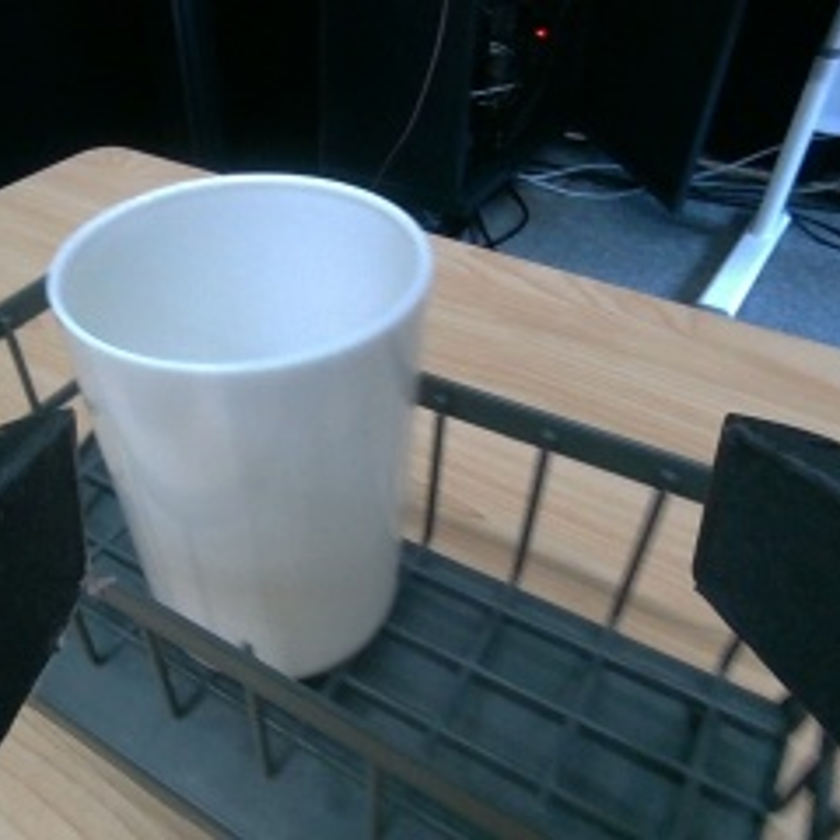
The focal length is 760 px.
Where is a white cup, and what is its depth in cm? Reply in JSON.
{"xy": [239, 285], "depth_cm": 18.2}
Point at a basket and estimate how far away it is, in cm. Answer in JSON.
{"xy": [512, 722], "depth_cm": 19.2}
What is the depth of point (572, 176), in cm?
192.7
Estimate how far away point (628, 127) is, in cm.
165.1
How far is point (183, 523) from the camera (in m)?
0.147
